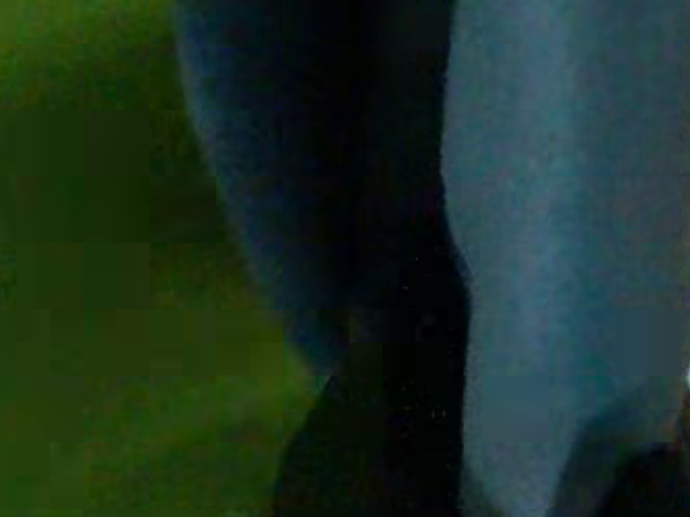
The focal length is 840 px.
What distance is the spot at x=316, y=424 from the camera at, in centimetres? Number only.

7.2

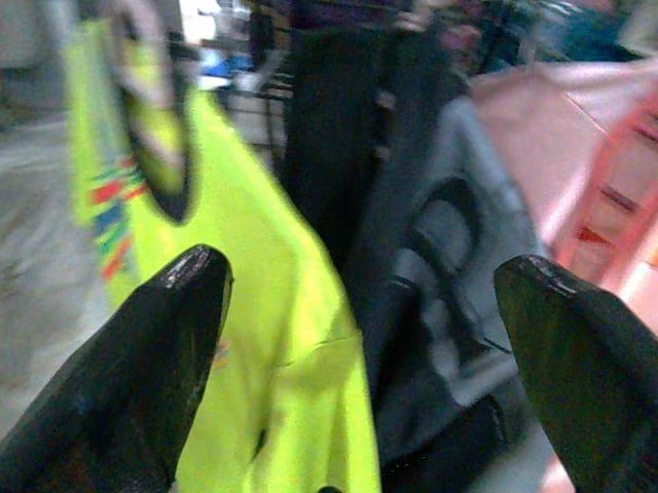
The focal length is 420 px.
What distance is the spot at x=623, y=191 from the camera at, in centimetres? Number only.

32.7

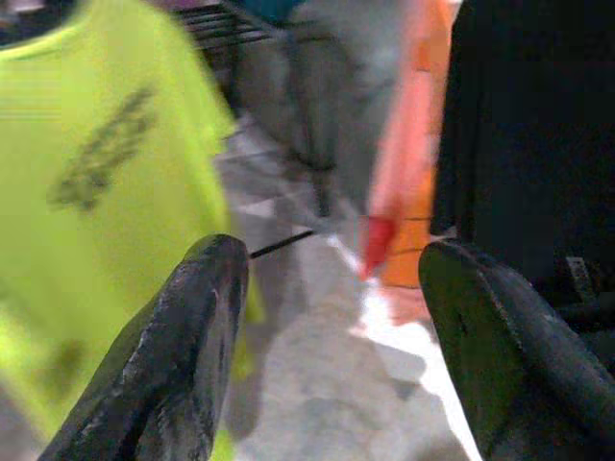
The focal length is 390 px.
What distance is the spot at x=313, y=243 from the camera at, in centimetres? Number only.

109.6

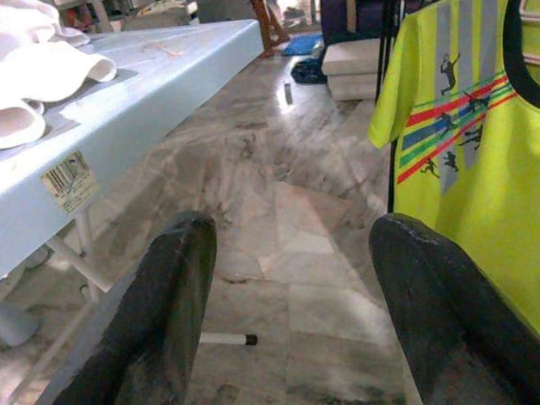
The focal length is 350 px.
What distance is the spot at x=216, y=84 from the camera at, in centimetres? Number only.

41.4

